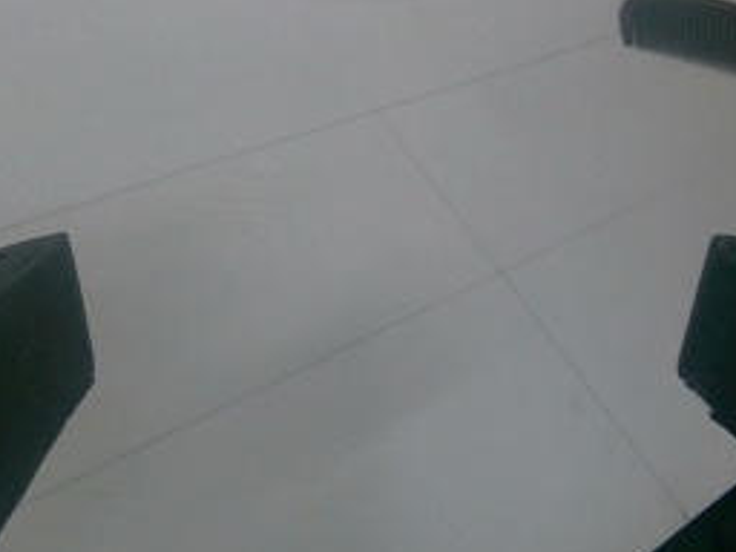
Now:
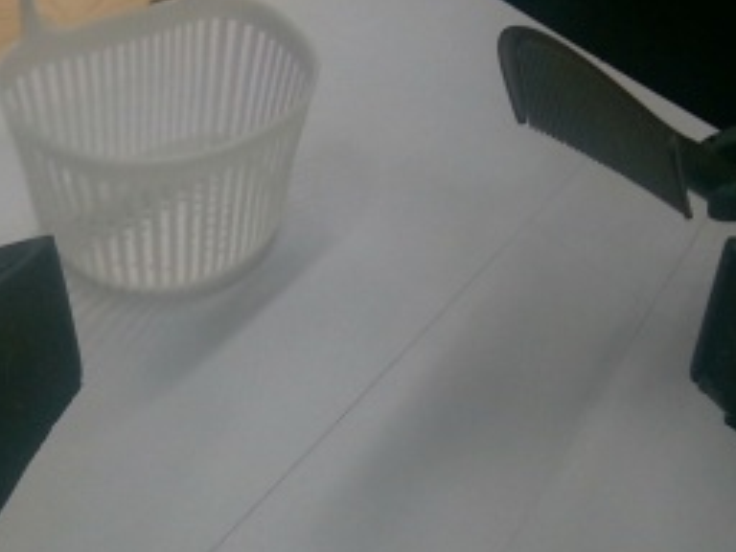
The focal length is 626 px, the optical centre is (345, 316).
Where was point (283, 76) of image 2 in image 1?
out of view
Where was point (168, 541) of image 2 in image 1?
[389, 79]
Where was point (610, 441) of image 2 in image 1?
out of view
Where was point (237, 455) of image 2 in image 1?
[457, 49]
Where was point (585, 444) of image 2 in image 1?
out of view
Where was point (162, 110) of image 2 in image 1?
out of view
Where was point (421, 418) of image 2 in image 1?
[626, 78]
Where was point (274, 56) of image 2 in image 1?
out of view
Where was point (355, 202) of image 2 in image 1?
out of view
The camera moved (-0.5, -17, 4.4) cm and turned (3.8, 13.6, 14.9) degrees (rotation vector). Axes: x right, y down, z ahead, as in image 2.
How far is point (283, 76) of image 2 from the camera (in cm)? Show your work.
In image 1: out of view, so can't triangulate
Depth by eye ≈ 31.2 cm
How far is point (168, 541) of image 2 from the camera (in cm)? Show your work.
In image 1: (389, 79)
Lens distortion: small
Corrected for the turn = (389, 79) rotated by (-3.8, -13.6, -14.9) degrees = (184, 136)
Shift in y = 136 − 541 = -405 px
Pixels from centre = 136 − 316 = -180 px
Depth = (focal length × move down − pixels from centre × move ahead) ÷ shift = (626 × (-17) − (-180) × 4.4) ÷ (-405) = (-10642 − (-792)) ÷ (-405) = -9850 ÷ (-405) = 24.3 cm
